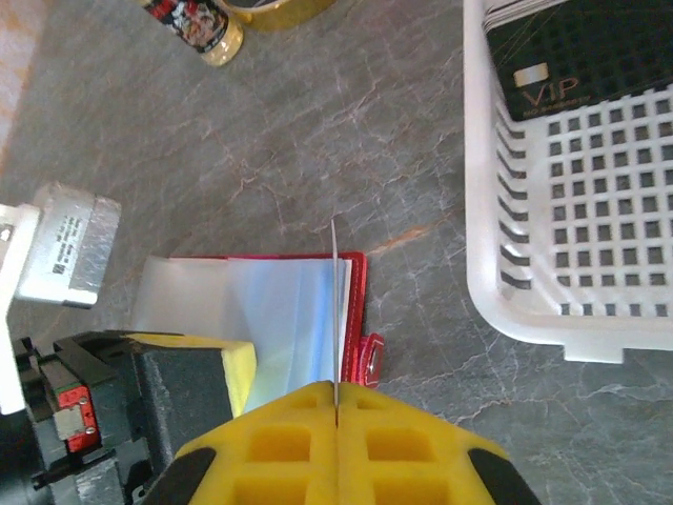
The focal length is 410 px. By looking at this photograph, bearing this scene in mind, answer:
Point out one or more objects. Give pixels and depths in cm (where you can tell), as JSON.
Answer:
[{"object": "black credit card marked VIP", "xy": [573, 58], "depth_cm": 14.8}, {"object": "thin credit card", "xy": [335, 295]}, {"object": "card holder", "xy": [273, 305], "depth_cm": 22.2}]

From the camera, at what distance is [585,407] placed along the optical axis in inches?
5.79

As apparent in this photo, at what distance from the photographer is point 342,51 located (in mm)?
257

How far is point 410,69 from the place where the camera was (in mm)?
225

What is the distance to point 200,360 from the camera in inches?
6.97

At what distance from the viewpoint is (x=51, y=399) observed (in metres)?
0.134

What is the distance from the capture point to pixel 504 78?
0.159 m

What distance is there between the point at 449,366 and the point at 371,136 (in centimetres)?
12.8

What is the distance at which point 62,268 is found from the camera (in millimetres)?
143

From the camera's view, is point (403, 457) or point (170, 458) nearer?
point (403, 457)

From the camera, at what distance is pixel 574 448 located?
0.478 feet

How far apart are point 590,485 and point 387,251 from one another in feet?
0.396

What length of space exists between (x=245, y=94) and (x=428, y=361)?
0.744 ft

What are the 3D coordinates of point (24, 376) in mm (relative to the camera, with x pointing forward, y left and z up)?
(151, 118, -47)

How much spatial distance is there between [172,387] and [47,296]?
59 millimetres

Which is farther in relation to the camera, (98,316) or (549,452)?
(98,316)

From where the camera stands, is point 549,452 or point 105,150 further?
point 105,150

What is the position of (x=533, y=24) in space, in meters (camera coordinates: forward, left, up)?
(0.137, -0.065, 0.076)
